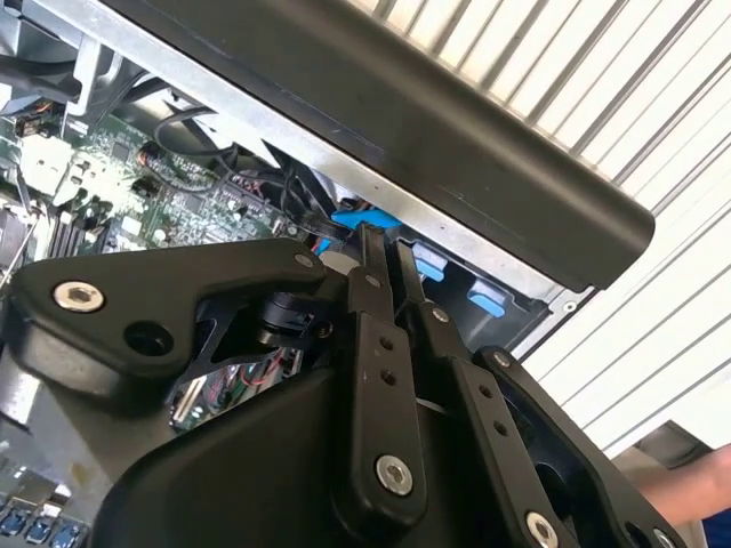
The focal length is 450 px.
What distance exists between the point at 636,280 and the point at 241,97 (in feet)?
1.093

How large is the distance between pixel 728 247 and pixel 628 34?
178 mm

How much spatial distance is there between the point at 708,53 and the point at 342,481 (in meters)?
0.331

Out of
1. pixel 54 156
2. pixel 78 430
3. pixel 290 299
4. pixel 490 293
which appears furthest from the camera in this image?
pixel 54 156

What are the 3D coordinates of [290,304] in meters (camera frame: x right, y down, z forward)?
(-0.018, 0.008, 0.109)

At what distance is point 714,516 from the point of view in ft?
2.044

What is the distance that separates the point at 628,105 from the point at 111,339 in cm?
32.4

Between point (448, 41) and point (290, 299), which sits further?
point (448, 41)

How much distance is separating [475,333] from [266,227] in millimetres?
183

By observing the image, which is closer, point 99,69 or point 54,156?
point 99,69

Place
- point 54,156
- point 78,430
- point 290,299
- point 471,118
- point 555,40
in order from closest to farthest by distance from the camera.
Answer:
point 78,430
point 290,299
point 471,118
point 555,40
point 54,156

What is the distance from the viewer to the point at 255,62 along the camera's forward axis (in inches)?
5.49

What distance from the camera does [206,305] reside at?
0.087m

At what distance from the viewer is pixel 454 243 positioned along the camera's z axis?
167 mm

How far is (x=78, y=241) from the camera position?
33.9cm

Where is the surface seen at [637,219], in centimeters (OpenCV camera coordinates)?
(9.9, -1.9, 16.2)

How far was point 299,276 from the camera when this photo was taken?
0.110 metres

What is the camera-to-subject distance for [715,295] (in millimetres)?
352

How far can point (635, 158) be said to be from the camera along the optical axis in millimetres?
304

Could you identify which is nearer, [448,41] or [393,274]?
[393,274]

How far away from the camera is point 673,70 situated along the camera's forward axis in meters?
0.273

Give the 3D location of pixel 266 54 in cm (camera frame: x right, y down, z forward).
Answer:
(-3.0, -6.7, 13.8)

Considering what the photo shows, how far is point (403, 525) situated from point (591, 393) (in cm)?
42.1
